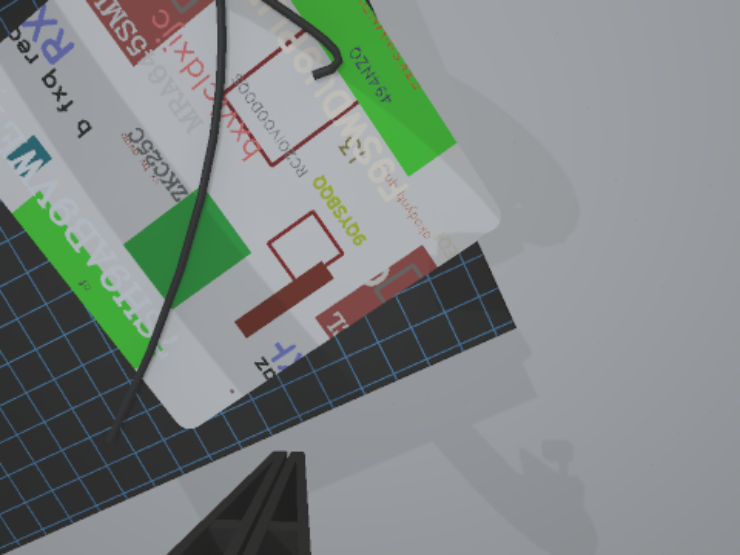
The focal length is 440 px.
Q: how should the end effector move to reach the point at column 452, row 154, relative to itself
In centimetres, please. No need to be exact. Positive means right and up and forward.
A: 7, 10, 26
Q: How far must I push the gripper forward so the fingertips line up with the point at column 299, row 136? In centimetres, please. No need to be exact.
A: 26
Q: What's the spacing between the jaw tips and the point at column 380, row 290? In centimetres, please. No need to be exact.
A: 26
